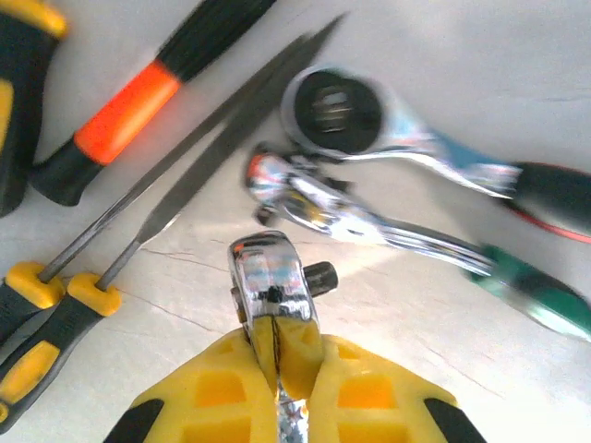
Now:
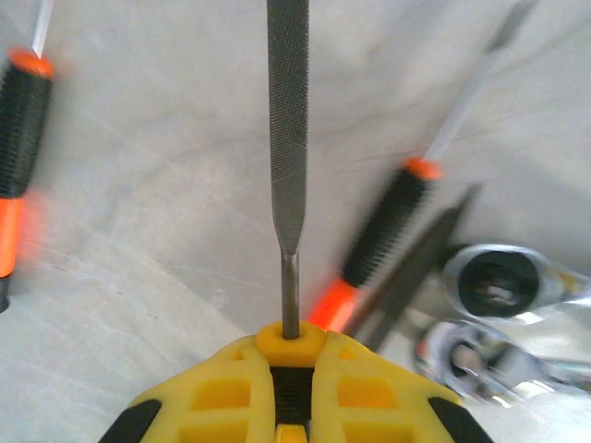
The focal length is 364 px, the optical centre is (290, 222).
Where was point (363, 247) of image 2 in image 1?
[196, 30]
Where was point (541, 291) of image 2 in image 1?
[382, 132]
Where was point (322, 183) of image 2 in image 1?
out of view
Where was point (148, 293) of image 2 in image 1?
out of view
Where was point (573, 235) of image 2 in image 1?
[423, 104]
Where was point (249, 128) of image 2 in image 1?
out of view
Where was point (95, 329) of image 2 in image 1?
out of view
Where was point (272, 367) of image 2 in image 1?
on the gripper
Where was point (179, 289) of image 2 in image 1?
out of view
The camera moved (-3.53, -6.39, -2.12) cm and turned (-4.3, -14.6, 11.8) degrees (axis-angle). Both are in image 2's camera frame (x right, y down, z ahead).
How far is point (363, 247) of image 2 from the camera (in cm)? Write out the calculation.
In image 1: (196, 30)
Lens distortion: small
Corrected for the turn = (196, 30) rotated by (4.3, 14.6, -11.8) degrees = (249, 18)
Shift in y = 18 − 247 = -229 px
Pixels from centre = 18 − 222 = -204 px
Depth = (focal length × move down − pixels from centre × move ahead) / shift = (364 × (-6.39) − (-204) × (-2.12)) / (-229) = (-2325.96 − 432.48) / (-229) = -2758.44 / (-229) = 12.0 cm
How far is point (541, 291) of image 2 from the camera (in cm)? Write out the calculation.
In image 1: (382, 132)
Lens distortion: small
Corrected for the turn = (382, 132) rotated by (4.3, 14.6, -11.8) degrees = (466, 62)
Shift in y = 62 − 291 = -229 px
Pixels from centre = 62 − 222 = -160 px
Depth = (focal length × move down − pixels from centre × move ahead) / shift = (364 × (-6.39) − (-160) × (-2.12)) / (-229) = (-2325.96 − 339.2) / (-229) = -2665.16 / (-229) = 11.6 cm
